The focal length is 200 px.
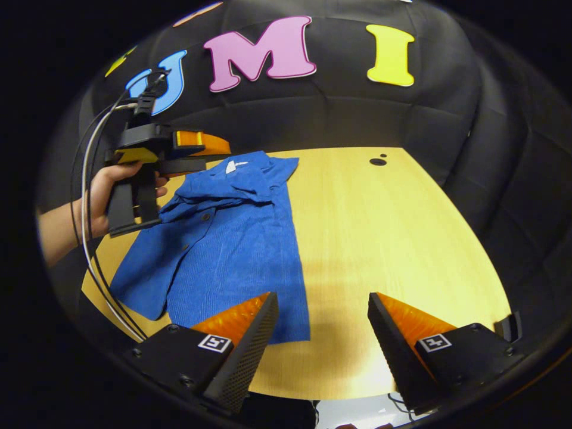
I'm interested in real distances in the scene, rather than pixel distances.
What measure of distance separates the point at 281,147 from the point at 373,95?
15.71 inches

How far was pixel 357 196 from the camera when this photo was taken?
1.334ft

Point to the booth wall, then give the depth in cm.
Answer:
[468, 149], 45.3 cm

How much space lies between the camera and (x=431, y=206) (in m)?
0.333

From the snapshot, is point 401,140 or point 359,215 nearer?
point 359,215

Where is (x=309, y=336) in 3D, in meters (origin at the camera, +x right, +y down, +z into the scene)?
(0.023, 0.174, 0.192)

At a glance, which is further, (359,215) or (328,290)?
(359,215)

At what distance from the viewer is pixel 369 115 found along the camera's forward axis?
0.522m

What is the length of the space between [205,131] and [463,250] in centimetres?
88.4

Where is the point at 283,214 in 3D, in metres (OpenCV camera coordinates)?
(-0.004, -0.001, 0.378)

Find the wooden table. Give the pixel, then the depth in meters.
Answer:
(397, 238), 0.292 meters

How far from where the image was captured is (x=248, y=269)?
0.968ft

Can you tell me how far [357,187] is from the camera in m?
0.435

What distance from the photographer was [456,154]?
1.750 feet

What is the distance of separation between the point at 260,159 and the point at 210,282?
50.3 cm

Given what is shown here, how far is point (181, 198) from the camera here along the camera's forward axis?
19.64 inches

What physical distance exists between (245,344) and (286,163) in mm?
556

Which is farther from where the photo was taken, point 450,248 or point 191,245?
point 191,245

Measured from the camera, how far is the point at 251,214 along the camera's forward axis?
0.402m
